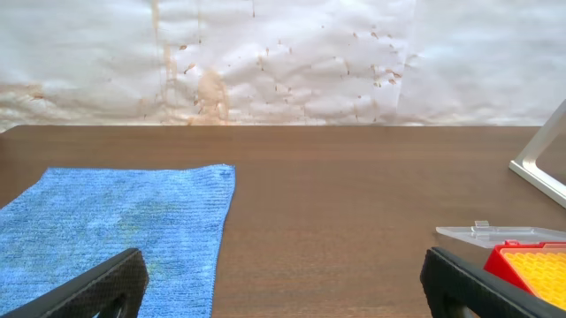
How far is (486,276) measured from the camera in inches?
2.80

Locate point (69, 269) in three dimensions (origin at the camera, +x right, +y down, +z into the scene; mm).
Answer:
(-212, 112, 290)

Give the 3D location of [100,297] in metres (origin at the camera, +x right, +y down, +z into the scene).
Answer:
(-0.048, 0.037, 0.077)

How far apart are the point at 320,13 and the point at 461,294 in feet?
1.81

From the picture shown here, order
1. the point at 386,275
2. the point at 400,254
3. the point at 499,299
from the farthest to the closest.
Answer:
1. the point at 400,254
2. the point at 386,275
3. the point at 499,299

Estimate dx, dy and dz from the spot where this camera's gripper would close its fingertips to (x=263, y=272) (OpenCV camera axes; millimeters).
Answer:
(-13, 80, 198)

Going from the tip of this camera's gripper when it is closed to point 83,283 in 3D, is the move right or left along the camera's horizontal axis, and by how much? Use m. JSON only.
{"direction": "left", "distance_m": 0.050}

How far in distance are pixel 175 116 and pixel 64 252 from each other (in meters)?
0.36

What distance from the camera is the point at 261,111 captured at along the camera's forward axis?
613mm

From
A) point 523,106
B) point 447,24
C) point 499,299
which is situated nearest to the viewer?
point 499,299

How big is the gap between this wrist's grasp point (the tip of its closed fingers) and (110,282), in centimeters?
5.0

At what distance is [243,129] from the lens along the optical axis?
0.60m

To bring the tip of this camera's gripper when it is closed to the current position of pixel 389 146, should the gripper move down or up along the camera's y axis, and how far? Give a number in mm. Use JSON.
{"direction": "up", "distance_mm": 62}

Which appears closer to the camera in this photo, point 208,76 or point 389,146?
point 389,146

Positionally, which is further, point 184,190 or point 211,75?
point 211,75

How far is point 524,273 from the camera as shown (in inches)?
8.96

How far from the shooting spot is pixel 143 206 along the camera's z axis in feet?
1.24

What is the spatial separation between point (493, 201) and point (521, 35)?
380 millimetres

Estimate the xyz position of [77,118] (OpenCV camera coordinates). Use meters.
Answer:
(-0.432, -0.090, 0.617)

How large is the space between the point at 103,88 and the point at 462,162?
70.2cm

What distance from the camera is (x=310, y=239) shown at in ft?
1.10

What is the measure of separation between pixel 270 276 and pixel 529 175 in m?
0.43

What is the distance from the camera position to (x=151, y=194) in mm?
400

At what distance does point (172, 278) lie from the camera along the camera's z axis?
0.929 feet

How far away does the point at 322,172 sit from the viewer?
0.46m

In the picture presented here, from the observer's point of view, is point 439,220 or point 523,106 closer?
point 439,220

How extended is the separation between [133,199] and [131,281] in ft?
1.10
